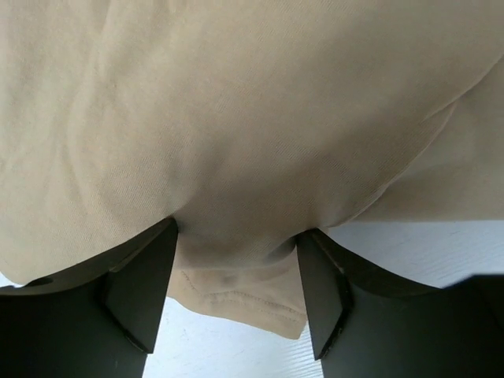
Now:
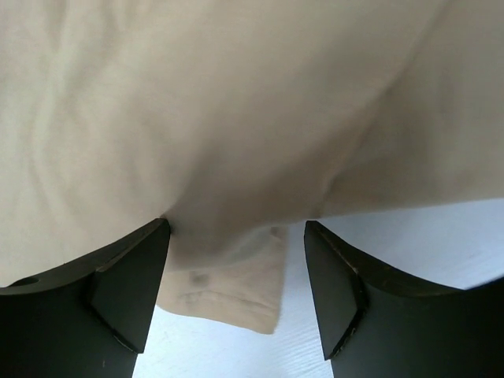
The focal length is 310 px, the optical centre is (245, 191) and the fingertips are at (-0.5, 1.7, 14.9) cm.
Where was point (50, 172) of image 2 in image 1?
[84, 160]
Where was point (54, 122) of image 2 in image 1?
[92, 108]
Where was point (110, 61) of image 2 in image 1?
[158, 44]
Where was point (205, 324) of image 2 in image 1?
[227, 324]
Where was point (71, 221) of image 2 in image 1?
[103, 213]
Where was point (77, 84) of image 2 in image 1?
[120, 68]
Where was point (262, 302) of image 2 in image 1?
[290, 305]
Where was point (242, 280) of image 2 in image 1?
[271, 283]
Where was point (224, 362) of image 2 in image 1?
[240, 363]
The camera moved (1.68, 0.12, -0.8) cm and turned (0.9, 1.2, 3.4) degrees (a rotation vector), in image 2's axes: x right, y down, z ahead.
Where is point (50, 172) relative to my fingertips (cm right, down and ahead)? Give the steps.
Match in image 1: (84, 160)
Lens distortion: small
With the camera's turn undone = (84, 160) rotated by (-0.9, -1.2, -3.4) degrees = (74, 174)
Parallax in x = 74 − 50 = 24 px
Pixels from centre = 74 − 245 = -171 px
Depth = (focal length × move right − pixels from centre × move ahead) ÷ parallax = (310 × 1.68 − (-171) × (-0.8)) ÷ 24 = (520.8 − 136.8) ÷ 24 = 384 ÷ 24 = 16.0 cm
Right of the camera = (x − centre x) × depth ÷ focal length = (50 − 245) × 16.0 ÷ 310 = -10.1 cm
Down from the camera = (y − centre y) × depth ÷ focal length = (172 − 191) × 16.0 ÷ 310 = -1.0 cm
From the fingertips = (right, down, depth) − fingertips = (-10.1, -1.0, 16.0) − (-0.5, 1.7, 14.9) = (-9.6, -2.7, 1.1) cm
Between the fingers? no
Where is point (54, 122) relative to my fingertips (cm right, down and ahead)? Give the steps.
Match in image 1: (92, 108)
Lens distortion: small
With the camera's turn undone = (92, 108) rotated by (-0.9, -1.2, -3.4) degrees = (80, 122)
Parallax in x = 80 − 54 = 26 px
Pixels from centre = 80 − 245 = -165 px
Depth = (focal length × move right − pixels from centre × move ahead) ÷ parallax = (310 × 1.68 − (-165) × (-0.8)) ÷ 26 = (520.8 − 132) ÷ 26 = 388.8 ÷ 26 = 15.0 cm
Right of the camera ≈ -9.4 cm
Down from the camera ≈ -3.4 cm
From the fingertips = (right, down, depth) − fingertips = (-9.4, -3.4, 15.0) − (-0.5, 1.7, 14.9) = (-8.9, -5.1, 0.1) cm
Between the fingers? no
